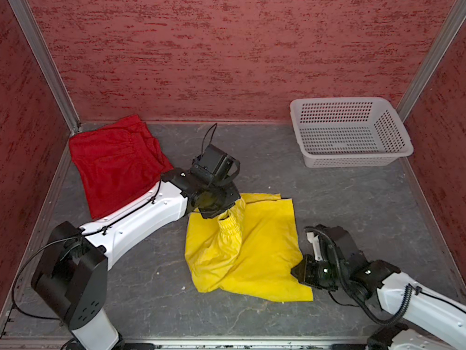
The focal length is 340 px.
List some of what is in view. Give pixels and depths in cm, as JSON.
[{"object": "white plastic laundry basket", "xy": [369, 132], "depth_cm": 121.2}]
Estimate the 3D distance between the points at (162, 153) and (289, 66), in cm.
50.4
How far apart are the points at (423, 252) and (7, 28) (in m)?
1.286
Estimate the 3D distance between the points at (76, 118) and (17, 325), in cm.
71.2
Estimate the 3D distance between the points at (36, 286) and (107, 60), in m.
0.769
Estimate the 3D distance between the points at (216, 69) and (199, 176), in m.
0.523
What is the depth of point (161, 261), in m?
0.906
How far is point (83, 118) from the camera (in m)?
1.261
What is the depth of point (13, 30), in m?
0.923
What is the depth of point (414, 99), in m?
1.169
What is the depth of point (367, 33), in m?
0.997
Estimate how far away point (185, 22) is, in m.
0.966
